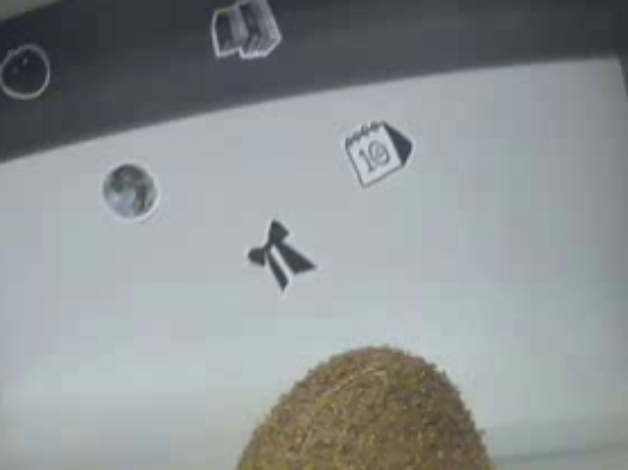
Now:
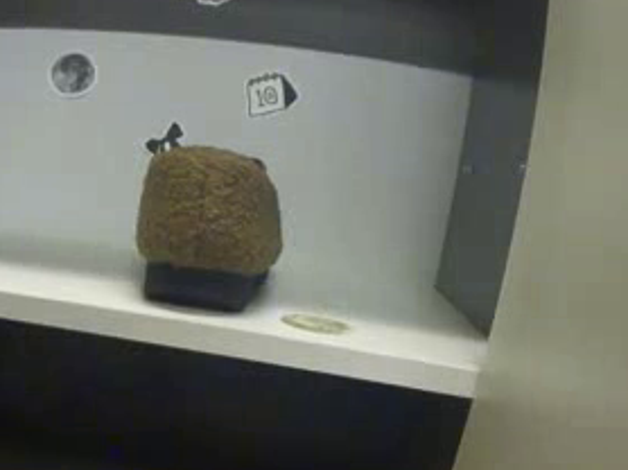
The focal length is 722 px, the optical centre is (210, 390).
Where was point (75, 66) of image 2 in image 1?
[129, 181]
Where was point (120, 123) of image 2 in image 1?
[211, 237]
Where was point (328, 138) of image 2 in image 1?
[466, 191]
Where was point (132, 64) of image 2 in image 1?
[195, 159]
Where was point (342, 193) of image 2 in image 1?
[503, 264]
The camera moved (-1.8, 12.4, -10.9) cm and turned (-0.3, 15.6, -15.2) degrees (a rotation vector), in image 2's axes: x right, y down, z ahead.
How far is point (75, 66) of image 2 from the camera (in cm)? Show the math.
In image 1: (129, 181)
Lens distortion: too large to triangulate
Depth ~ 55.8 cm
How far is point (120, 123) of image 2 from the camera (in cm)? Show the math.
In image 1: (211, 237)
Lens distortion: too large to triangulate
Depth ~ 57.2 cm
